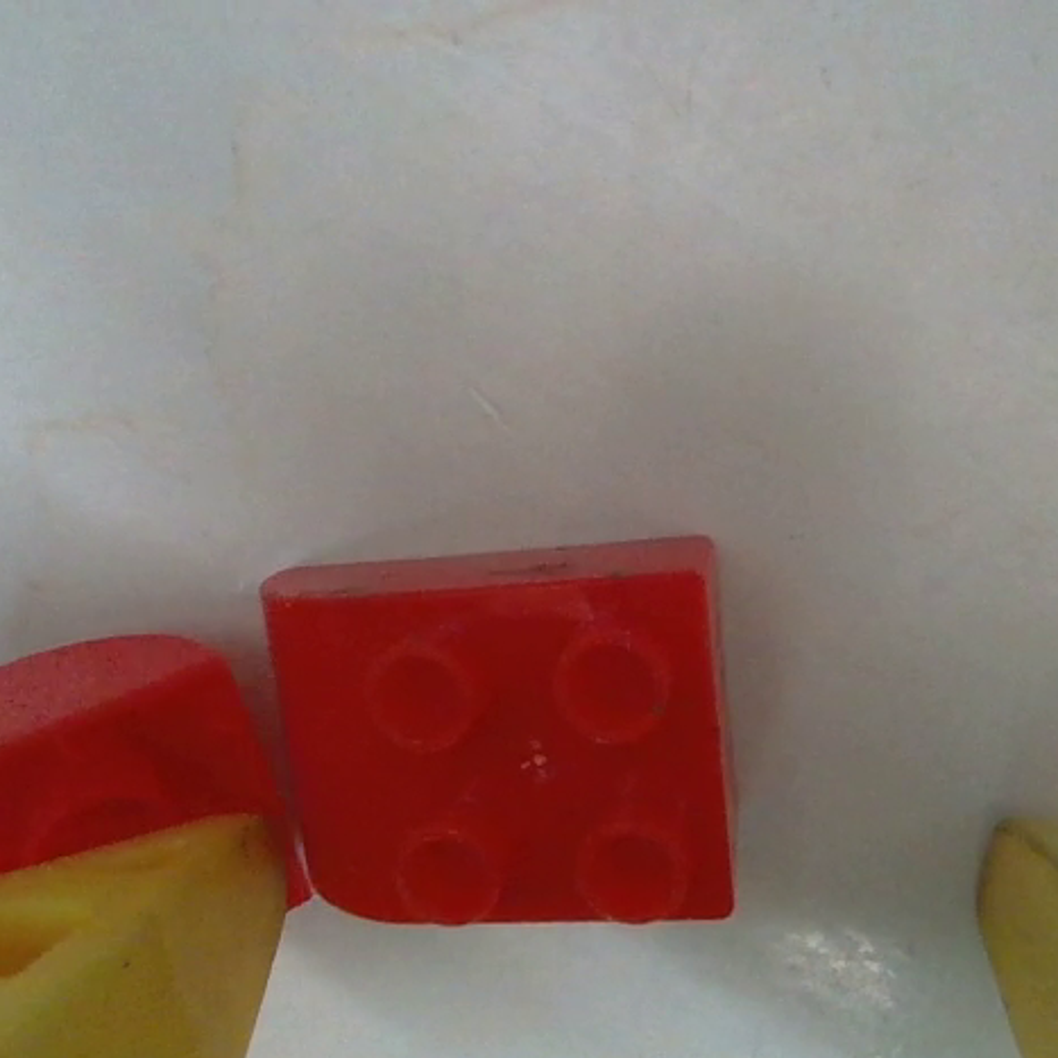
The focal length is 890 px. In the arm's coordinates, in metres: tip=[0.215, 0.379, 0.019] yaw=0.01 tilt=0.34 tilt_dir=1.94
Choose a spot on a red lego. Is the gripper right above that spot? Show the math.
Red lego: pixel (506, 735)
Where the gripper would land: (638, 862)
Offset right in the image ≈ -0.010 m
Offset up in the image ≈ 0.019 m
Image right, in the arm's axes = (cos(yaw), sin(yaw)) = (cos(0.01), sin(0.01)) = (1.000, 0.010)
Image up, in the arm's axes = (-sin(yaw), cos(yaw)) = (-0.010, 1.000)
Move = offset right × image right + offset up × image up = -0.010 × (1.000, 0.010) + 0.019 × (-0.010, 1.000) = (-0.010, 0.019) m
Target = tip + move = (0.215, 0.379) + (-0.010, 0.019) = (0.205, 0.398) m
Length of the move = √((-0.010)² + 0.019²) = 0.021 m
Lined up (within 0.02 m)? 0.021 ≥ 0.02, so no
